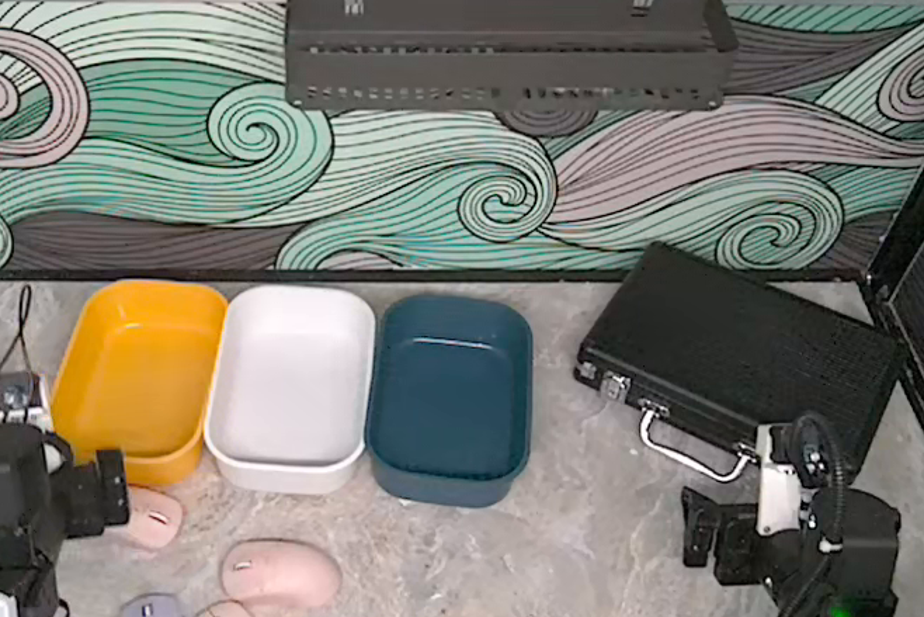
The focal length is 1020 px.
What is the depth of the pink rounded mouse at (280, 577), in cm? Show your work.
Physical size: about 11.3 cm
Edge pixels: (221, 577), (340, 577)
Size in the image = 340 - 221 = 119 px
Distance from the camera = focal length * physical size / size in the image = 1020 * 11.3 / 119 = 96.9 cm
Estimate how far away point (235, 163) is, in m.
1.169
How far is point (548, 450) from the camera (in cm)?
108.6
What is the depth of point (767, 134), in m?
1.126
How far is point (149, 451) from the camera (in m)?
1.007
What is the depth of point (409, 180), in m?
1.185
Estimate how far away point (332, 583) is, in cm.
96.4
